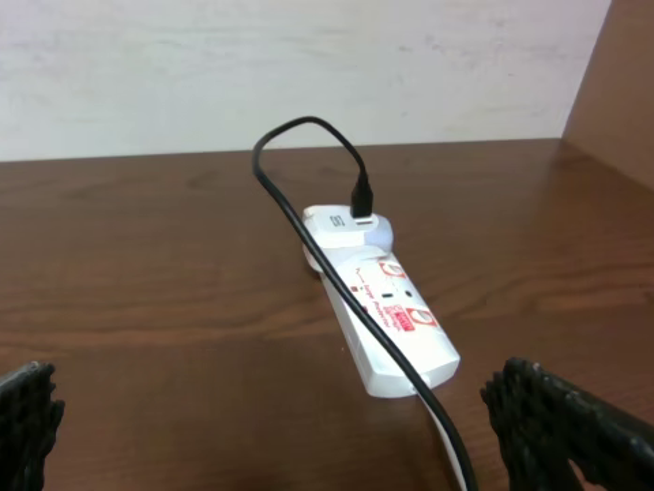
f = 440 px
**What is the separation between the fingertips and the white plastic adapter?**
26.3 cm.

